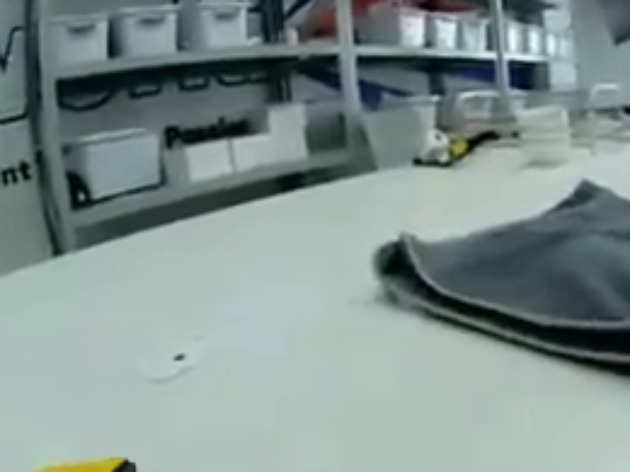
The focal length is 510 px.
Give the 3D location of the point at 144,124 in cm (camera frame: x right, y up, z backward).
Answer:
(-91.5, 57.2, -256.5)

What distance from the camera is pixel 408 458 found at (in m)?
0.22

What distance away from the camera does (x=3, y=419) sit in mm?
304

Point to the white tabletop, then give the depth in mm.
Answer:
(371, 463), 223 mm

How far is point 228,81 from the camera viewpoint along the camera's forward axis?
285.0cm

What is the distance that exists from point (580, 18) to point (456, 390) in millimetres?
6802

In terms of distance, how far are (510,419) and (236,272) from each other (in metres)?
0.40

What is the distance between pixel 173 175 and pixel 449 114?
6.234 feet

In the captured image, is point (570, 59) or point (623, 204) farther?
point (570, 59)

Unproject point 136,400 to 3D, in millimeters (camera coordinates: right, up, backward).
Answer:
(-123, -106, -317)

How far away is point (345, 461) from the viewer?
22.9cm

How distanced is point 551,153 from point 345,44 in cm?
169.8

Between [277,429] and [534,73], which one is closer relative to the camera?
[277,429]

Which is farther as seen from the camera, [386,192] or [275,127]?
[275,127]

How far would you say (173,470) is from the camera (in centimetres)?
23.9

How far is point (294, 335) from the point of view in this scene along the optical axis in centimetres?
38.3

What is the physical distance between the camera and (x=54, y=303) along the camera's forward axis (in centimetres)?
56.3

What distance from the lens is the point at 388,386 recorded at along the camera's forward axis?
0.29m
